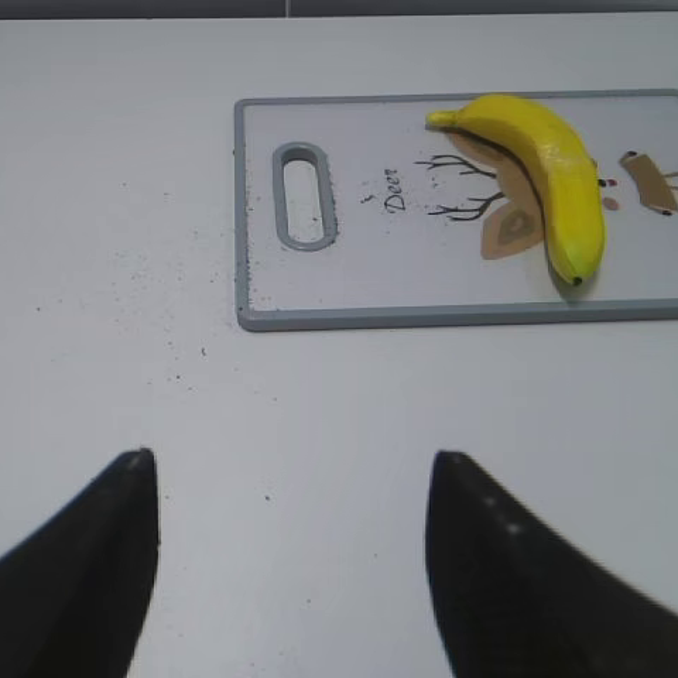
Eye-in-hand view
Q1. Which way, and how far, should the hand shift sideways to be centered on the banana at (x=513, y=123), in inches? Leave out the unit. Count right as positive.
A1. 6.2

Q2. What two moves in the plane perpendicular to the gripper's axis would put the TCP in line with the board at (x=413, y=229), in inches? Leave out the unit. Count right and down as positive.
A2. [3.3, 1.3]

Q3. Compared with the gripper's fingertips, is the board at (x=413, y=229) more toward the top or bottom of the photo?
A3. top

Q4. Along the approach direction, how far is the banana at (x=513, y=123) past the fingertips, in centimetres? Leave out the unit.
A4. 40.3

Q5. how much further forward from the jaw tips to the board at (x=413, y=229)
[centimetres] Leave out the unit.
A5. 35.4

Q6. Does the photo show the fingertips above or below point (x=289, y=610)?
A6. above

